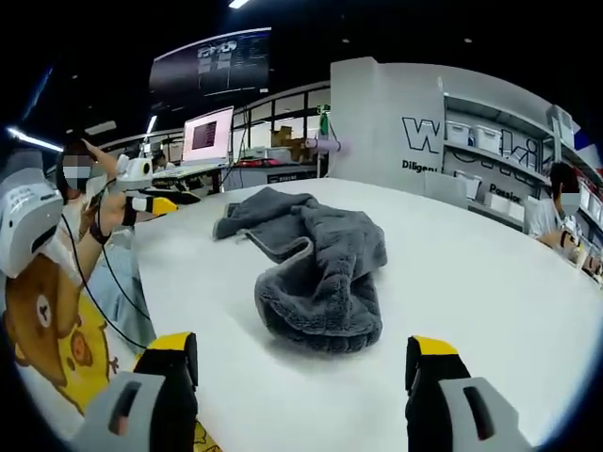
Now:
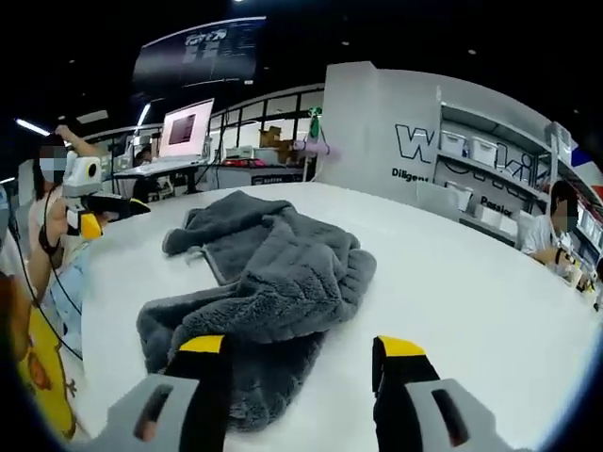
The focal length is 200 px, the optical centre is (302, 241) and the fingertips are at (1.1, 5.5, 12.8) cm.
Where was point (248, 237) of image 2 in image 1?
[282, 223]
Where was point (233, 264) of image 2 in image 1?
[277, 241]
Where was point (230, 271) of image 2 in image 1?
[276, 246]
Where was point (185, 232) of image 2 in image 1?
[230, 220]
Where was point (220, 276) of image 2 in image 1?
[268, 250]
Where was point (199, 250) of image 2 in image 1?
[244, 233]
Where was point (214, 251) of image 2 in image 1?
[257, 233]
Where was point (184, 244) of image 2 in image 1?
[232, 229]
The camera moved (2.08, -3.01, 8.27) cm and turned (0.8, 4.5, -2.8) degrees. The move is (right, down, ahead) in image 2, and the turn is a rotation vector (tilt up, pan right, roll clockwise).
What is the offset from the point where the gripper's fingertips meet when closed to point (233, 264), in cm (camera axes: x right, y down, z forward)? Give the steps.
Match in image 1: (277, 241)
Lens distortion: too large to triangulate
Depth by eye ≈ 26.4 cm
Right of the camera ≈ -9.7 cm
Down from the camera ≈ 3.1 cm
From the fingertips = (right, down, depth) - fingertips = (-9.7, 3.1, 26.4) - (1.1, 5.5, 12.8) = (-10.8, -2.4, 13.6) cm
Between the fingers? no
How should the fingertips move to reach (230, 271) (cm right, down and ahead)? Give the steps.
Match in image 1: (276, 246)
Lens distortion: too large to triangulate
Depth by eye ≈ 24.8 cm
Right of the camera ≈ -9.5 cm
Down from the camera ≈ 3.9 cm
From the fingertips = (right, down, depth) - fingertips = (-9.5, 3.9, 24.8) - (1.1, 5.5, 12.8) = (-10.6, -1.6, 12.0) cm
Between the fingers? no
